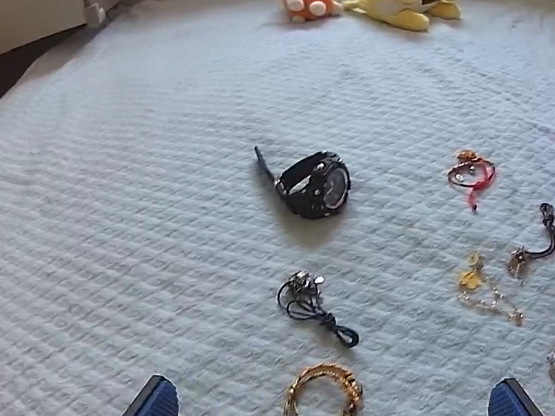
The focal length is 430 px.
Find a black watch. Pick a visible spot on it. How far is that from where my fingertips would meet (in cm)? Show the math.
Where the fingertips would meet: pixel (333, 376), depth ≈ 13.1 cm
Black watch: pixel (312, 187), depth ≈ 38.6 cm
Ahead = object depth - fingertip depth = 38.6 - 13.1 = 25.5 cm
Right of the fingertips ≈ -2.0 cm
Down from the fingertips ≈ -10.5 cm
Straight-line distance = sqrt(ahead^2 + right^2 + down^2) = sqrt(25.5^2 + (-2.0)^2 + (-10.5)^2) = 27.6 cm
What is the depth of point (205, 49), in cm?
72.7
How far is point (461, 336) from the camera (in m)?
0.319
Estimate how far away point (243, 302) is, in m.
0.341
